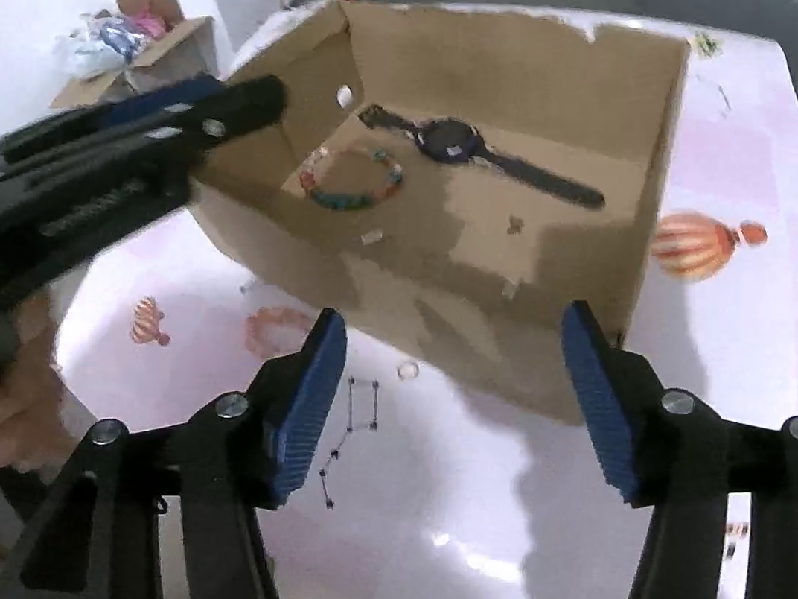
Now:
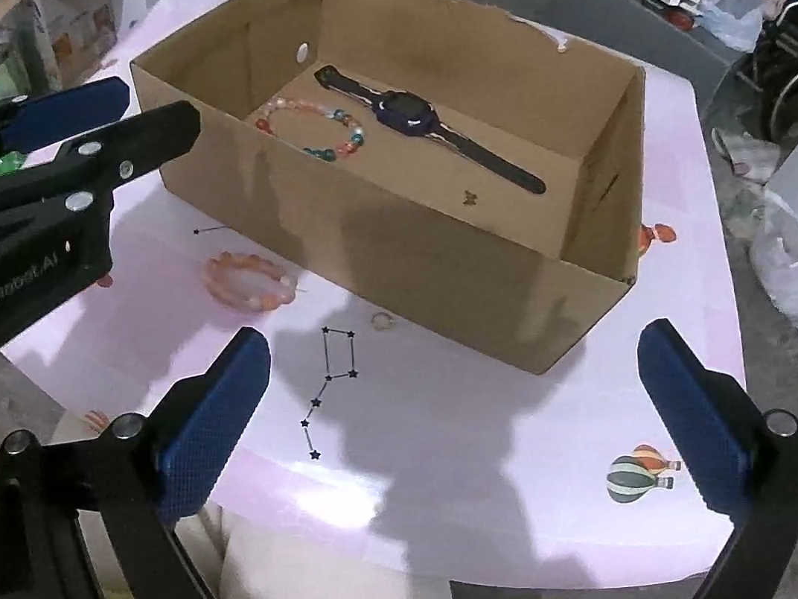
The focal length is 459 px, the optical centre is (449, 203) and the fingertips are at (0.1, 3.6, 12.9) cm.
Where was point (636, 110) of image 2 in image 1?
[675, 97]
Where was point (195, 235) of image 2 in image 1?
[240, 292]
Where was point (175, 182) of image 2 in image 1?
[224, 244]
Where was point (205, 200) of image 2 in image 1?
[250, 259]
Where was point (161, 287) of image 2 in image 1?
[208, 346]
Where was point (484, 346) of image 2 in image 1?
[510, 393]
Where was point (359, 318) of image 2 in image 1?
[386, 368]
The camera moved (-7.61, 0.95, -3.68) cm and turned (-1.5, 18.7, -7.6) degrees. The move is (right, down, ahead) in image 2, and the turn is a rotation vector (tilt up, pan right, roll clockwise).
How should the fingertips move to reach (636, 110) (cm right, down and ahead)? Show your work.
Match in image 1: (675, 97)
Lens distortion: large, but it mostly cancels out here
Without the rotation = (675, 97) rotated by (1.5, -18.7, 7.6) degrees = (522, 114)
Shift in x = 522 - 636 = -114 px
Pixels from centre = 522 - 449 = 73 px
Depth = (focal length * move right - pixels from centre * move ahead) / shift = (459 * (-7.61) - 73 * (-3.68)) / (-114) = (-3492.99 - (-268.64)) / (-114) = -3224.35 / (-114) = 28.3 cm
Right of the camera ≈ 12.4 cm
Down from the camera ≈ -6.1 cm
Offset = (right, down, depth) - fingertips = (12.4, -6.1, 28.3) - (0.1, 3.6, 12.9) = (12.3, -9.7, 15.4) cm
Between the fingers? no
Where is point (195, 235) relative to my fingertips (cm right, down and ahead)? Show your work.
Match in image 1: (240, 292)
Lens distortion: large, but it mostly cancels out here
Without the rotation = (240, 292) rotated by (1.5, -18.7, 7.6) degrees = (7, 253)
Shift in x = 7 - 195 = -188 px
Pixels from centre = 7 - 449 = -442 px
Depth = (focal length * move right - pixels from centre * move ahead) / shift = (459 * (-7.61) - (-442) * (-3.68)) / (-188) = (-3492.99 - 1626.56) / (-188) = -5119.55 / (-188) = 27.2 cm
Right of the camera ≈ -16.9 cm
Down from the camera ≈ 2.1 cm
Offset = (right, down, depth) - fingertips = (-16.9, 2.1, 27.2) - (0.1, 3.6, 12.9) = (-17.0, -1.5, 14.3) cm
Between the fingers? no
